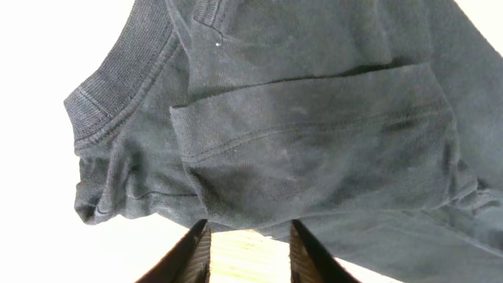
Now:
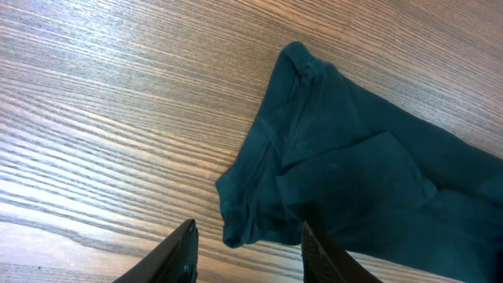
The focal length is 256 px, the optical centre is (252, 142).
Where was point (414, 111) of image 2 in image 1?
out of view
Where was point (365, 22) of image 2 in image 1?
out of view
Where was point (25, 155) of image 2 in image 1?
out of view
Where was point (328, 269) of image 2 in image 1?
on the gripper
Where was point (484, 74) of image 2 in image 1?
out of view
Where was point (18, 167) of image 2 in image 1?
out of view
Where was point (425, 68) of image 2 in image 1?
out of view
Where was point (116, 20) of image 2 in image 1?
out of view
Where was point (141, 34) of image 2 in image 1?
out of view
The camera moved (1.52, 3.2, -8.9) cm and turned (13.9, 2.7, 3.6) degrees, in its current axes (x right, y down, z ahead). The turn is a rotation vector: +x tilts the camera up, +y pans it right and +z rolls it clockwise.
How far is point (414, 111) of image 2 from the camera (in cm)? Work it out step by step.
Match in image 1: out of view, so can't triangulate
Depth by eye ≈ 25.6 cm
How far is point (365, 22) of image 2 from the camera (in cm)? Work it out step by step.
Match in image 1: out of view, so can't triangulate
Depth by eye ≈ 22.5 cm
